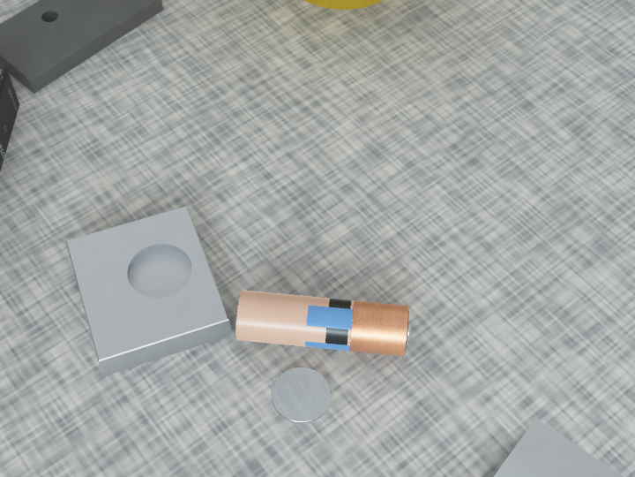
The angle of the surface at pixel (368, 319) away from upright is 78 degrees.
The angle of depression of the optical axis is 55 degrees.
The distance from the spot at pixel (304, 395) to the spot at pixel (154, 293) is 3 in.
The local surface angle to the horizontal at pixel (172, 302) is 0 degrees.
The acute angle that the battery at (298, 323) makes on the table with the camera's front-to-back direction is 84 degrees.
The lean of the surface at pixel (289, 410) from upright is 90 degrees.
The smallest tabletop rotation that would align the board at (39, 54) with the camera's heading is 43 degrees.
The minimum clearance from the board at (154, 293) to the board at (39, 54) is 4 in.
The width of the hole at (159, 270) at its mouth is 1 in.
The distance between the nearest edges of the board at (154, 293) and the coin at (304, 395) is 1 in.
